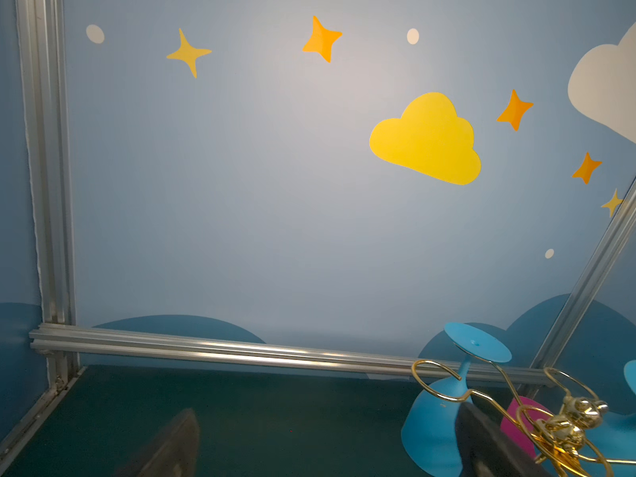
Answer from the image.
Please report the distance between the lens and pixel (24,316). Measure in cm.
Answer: Maybe 41.2 cm.
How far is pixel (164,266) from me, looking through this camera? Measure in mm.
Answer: It's about 493 mm away.
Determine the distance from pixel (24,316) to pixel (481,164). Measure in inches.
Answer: Just about 33.0 in.
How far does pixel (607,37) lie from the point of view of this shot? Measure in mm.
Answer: The camera is 540 mm from pixel (607,37).
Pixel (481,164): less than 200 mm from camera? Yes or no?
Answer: No
